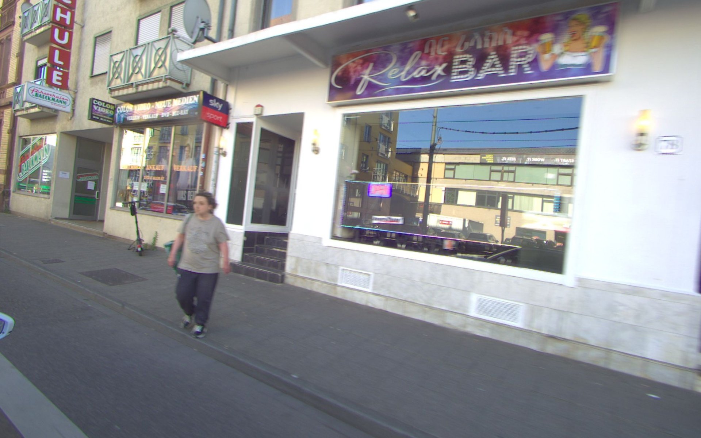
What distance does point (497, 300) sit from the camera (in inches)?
184

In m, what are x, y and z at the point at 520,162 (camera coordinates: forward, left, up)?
(9.69, -4.53, 1.71)

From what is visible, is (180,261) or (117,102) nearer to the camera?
(180,261)

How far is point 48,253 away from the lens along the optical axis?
26.5 feet

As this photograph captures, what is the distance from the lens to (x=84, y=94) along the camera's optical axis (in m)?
11.9

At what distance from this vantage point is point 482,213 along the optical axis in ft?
15.9

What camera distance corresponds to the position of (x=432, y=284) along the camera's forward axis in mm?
5140

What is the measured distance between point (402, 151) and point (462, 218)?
184 inches

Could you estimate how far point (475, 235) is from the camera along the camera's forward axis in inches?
194

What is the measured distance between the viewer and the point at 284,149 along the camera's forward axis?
8.15m

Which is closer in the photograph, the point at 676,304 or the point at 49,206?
the point at 676,304

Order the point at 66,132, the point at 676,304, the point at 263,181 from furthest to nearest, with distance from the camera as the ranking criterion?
the point at 66,132
the point at 263,181
the point at 676,304

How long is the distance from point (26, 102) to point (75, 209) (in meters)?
3.91

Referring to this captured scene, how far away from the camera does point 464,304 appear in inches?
193

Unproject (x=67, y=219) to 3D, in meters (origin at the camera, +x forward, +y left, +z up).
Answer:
(13.37, 10.57, 0.35)

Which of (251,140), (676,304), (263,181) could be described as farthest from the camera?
(263,181)

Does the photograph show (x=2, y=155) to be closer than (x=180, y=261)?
No

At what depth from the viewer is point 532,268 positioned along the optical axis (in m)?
4.49

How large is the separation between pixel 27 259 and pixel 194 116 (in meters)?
4.34

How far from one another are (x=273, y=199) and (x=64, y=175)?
10.2 meters

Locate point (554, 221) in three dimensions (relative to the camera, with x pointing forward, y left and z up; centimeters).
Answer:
(442, -249, 8)

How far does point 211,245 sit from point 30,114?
567 inches

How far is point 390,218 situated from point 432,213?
68 cm
